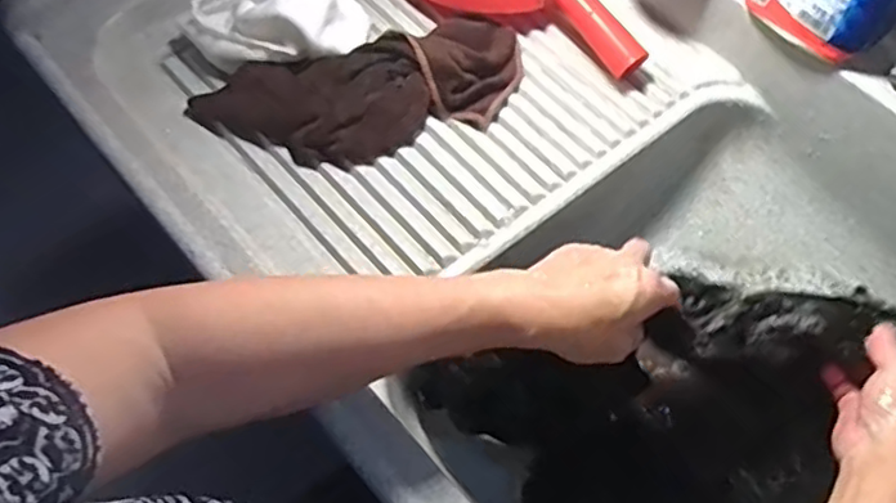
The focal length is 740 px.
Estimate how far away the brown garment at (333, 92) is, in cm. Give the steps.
Edge pixels: (184, 115), (517, 43)
Physical size ≈ 27.4 cm
Apparent size = √((517 − 184)² + (115 − 43)²) = 341 px
Distance = focal length × physical size ÷ apparent size = 740 × 27.4 ÷ 341 = 59.5 cm
